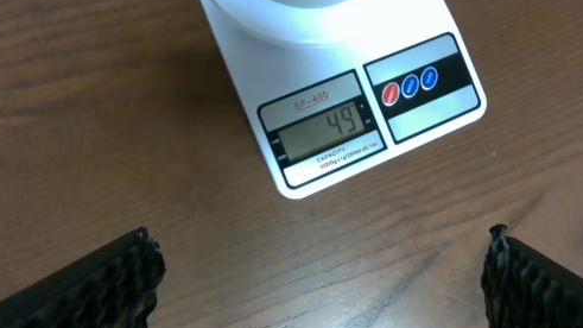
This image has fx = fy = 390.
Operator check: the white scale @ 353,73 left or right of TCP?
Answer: right
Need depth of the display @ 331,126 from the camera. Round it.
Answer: approximately 24 centimetres
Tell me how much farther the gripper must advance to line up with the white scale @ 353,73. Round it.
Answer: approximately 16 centimetres
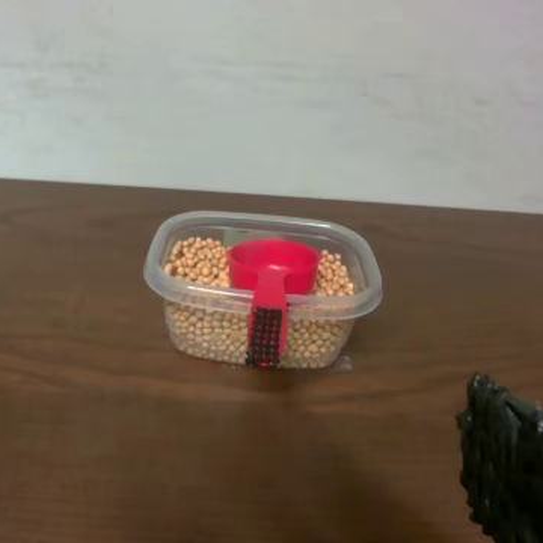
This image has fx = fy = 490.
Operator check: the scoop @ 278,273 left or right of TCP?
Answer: right
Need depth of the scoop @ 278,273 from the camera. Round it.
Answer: approximately 32 centimetres
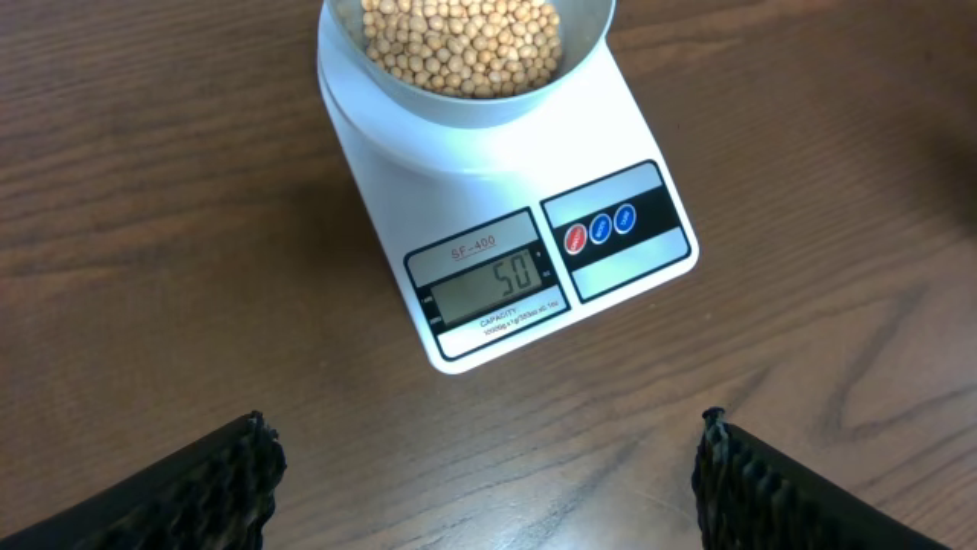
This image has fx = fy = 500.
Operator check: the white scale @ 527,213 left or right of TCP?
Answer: right
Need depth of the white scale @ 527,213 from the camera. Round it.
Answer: approximately 25 centimetres
